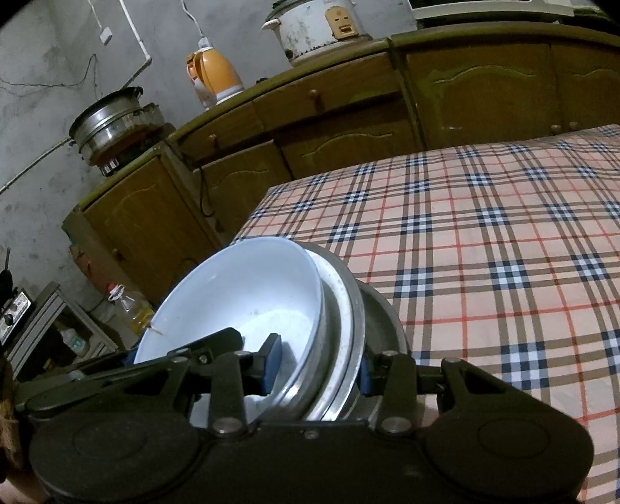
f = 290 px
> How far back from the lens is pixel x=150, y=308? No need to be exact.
approximately 103 centimeters
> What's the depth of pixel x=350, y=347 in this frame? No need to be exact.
approximately 10 centimeters
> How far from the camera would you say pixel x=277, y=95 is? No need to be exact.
approximately 61 centimeters
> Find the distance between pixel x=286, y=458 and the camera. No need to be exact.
approximately 5 centimeters
